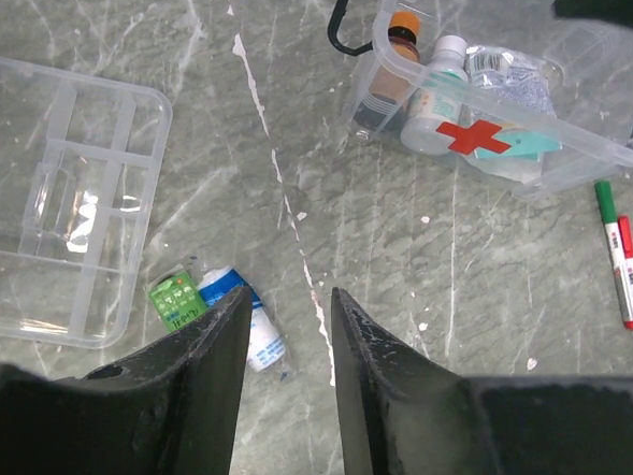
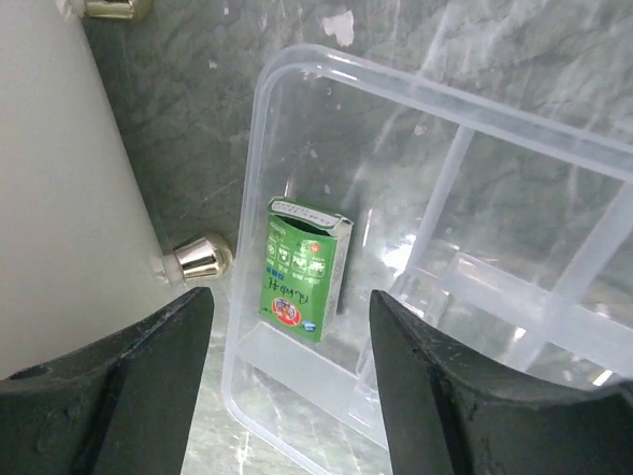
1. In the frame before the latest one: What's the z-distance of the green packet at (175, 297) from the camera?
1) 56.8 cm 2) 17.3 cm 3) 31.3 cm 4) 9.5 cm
3)
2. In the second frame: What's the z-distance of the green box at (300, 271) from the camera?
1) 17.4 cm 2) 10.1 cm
1)
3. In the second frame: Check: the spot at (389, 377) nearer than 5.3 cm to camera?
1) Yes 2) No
2)
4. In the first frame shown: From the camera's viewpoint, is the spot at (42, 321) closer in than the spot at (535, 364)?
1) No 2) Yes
2)
